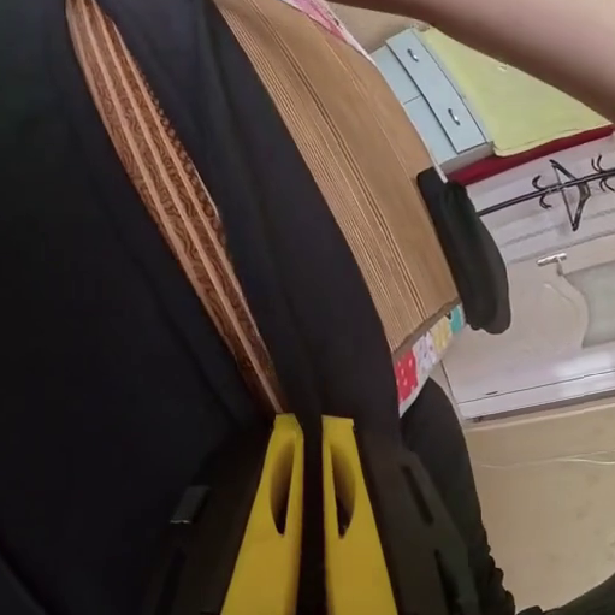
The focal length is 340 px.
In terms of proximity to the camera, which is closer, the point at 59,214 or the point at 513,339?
the point at 59,214

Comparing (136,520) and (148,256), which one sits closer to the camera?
(136,520)

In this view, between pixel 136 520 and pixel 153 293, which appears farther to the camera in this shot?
pixel 153 293

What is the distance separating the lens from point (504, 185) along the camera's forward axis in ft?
7.008

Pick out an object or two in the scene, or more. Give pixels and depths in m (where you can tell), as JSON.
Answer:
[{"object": "coat rack", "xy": [579, 190], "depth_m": 1.837}, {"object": "drawer chest", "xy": [435, 94]}, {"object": "striped bamboo mat", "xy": [338, 136], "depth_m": 0.532}, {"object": "black cushion", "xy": [471, 250], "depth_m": 0.762}]

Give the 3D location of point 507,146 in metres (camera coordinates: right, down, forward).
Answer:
(1.141, -1.059, 1.797)

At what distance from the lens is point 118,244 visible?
171 mm

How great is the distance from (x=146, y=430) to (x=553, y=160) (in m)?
2.633

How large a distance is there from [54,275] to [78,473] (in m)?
0.092

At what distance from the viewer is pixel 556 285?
209.3cm

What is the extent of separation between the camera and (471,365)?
2.577 metres

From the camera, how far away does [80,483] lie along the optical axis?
107 millimetres

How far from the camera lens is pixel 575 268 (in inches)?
78.40

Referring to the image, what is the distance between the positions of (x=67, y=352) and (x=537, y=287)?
2.702 m

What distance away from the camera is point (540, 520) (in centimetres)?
80.7

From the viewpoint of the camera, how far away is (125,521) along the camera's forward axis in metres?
0.111

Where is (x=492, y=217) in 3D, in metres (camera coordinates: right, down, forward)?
(1.285, -0.724, 2.256)

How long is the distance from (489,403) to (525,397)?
1.019ft
